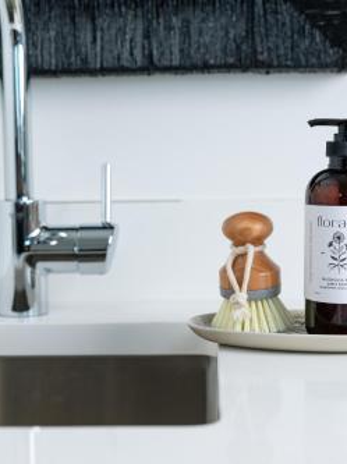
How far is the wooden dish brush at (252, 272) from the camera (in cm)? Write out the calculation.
Edge pixels: (256, 211), (251, 332)
True size across the view ≈ 10.6 cm
Size in pixels = sqrt((256 - 251)^2 + (332 - 211)^2) = 121 px
Focal length ≈ 830 px
Distance = focal length * true size / size in pixels = 830 * 10.6 / 121 = 72.7 cm
